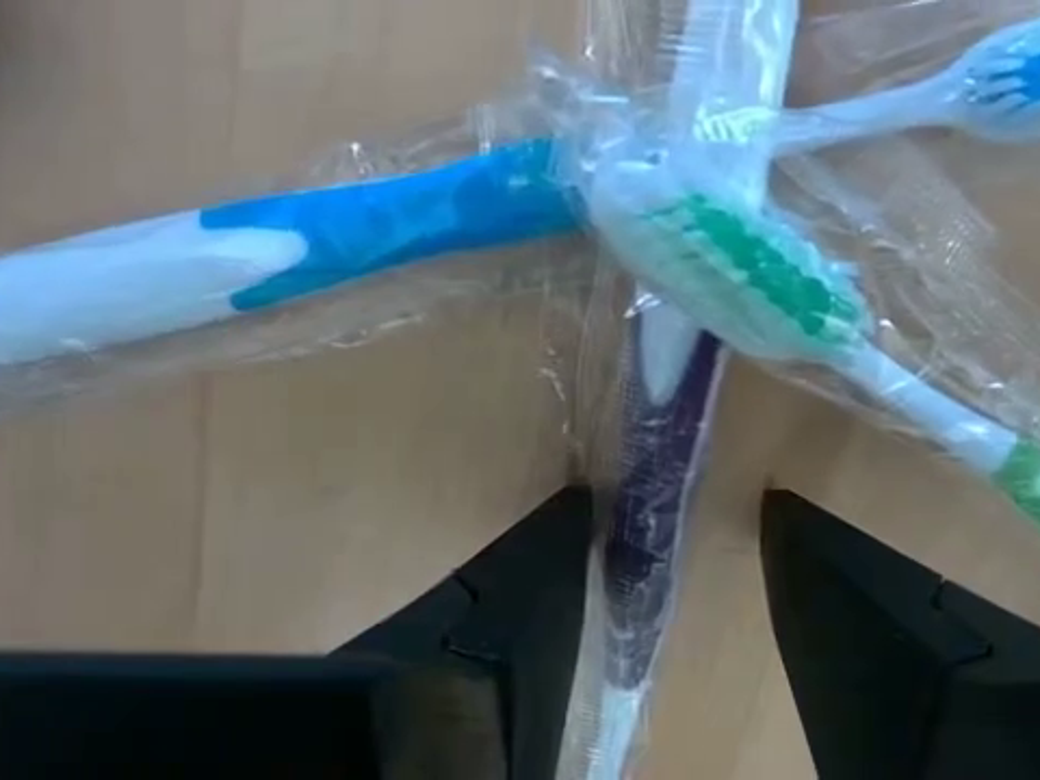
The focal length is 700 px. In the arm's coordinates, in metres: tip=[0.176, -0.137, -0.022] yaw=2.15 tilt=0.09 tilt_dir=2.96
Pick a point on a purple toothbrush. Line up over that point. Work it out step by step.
Purple toothbrush: pixel (653, 423)
Where the gripper would land: (671, 519)
Gap right in the picture ≈ -0.004 m
Gap up in the picture ≈ 0.021 m
Picture right, in the arm's axes = (cos(yaw), sin(yaw)) = (cos(2.15), sin(2.15)) = (-0.547, 0.837)
Picture up, in the arm's axes = (-sin(yaw), cos(yaw)) = (-0.837, -0.547)
Move = gap right × picture right + gap up × picture up = -0.004 × (-0.547, 0.837) + 0.021 × (-0.837, -0.547) = (-0.015, -0.015) m
Target = tip + move = (0.176, -0.137) + (-0.015, -0.015) = (0.161, -0.152) m
Length of the move = √((-0.015)² + (-0.015)²) = 0.021 m
Lined up to begin with (within 0.02 m)? 0.021 ≥ 0.02, so no
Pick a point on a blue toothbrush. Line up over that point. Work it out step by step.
Blue toothbrush: pixel (341, 228)
Where the gripper would land: (671, 519)
Gap right in the picture ≈ -0.041 m
Gap up in the picture ≈ 0.046 m
Picture right, in the arm's axes = (cos(yaw), sin(yaw)) = (cos(2.15), sin(2.15)) = (-0.547, 0.837)
Picture up, in the arm's axes = (-sin(yaw), cos(yaw)) = (-0.837, -0.547)
Move = gap right × picture right + gap up × picture up = -0.041 × (-0.547, 0.837) + 0.046 × (-0.837, -0.547) = (-0.016, -0.059) m
Target = tip + move = (0.176, -0.137) + (-0.016, -0.059) = (0.160, -0.196) m
Length of the move = √((-0.016)² + (-0.059)²) = 0.061 m
Lined up to begin with (within 0.02 m)? 0.061 ≥ 0.02, so no
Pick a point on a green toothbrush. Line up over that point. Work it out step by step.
Green toothbrush: pixel (776, 282)
Where the gripper would land: (671, 519)
Gap right in the picture ≈ 0.008 m
Gap up in the picture ≈ 0.040 m
Picture right, in the arm's axes = (cos(yaw), sin(yaw)) = (cos(2.15), sin(2.15)) = (-0.547, 0.837)
Picture up, in the arm's axes = (-sin(yaw), cos(yaw)) = (-0.837, -0.547)
Move = gap right × picture right + gap up × picture up = 0.008 × (-0.547, 0.837) + 0.040 × (-0.837, -0.547) = (-0.038, -0.015) m
Target = tip + move = (0.176, -0.137) + (-0.038, -0.015) = (0.138, -0.152) m
Length of the move = √((-0.038)² + (-0.015)²) = 0.041 m
Lined up to begin with (within 0.02 m)? 0.041 ≥ 0.02, so no
